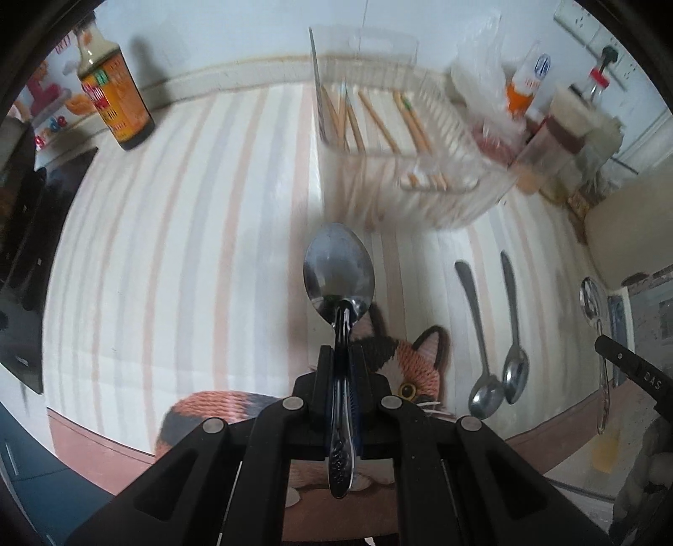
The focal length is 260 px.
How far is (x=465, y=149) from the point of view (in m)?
0.29

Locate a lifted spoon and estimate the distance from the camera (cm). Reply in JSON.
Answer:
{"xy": [339, 277], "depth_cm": 12.7}

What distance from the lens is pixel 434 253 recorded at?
23.8cm

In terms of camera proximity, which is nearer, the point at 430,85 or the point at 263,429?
the point at 263,429

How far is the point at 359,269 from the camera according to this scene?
0.422 feet

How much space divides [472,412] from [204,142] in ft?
1.38

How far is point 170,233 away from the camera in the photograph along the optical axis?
21.7 centimetres

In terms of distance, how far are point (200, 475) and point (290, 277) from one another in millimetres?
182

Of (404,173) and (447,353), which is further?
(447,353)

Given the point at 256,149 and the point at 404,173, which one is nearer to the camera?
the point at 404,173

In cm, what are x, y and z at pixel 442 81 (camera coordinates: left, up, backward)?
(-16.2, 31.8, -28.6)

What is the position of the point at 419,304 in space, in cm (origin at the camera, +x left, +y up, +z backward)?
(-7.3, -1.7, -22.3)

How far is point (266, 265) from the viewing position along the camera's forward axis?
0.22 metres

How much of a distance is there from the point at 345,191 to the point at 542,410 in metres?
0.31

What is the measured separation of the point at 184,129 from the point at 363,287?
333 mm

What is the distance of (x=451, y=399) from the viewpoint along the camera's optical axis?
0.661 feet

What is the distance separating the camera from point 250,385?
19.0 cm

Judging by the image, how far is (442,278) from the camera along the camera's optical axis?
232 millimetres
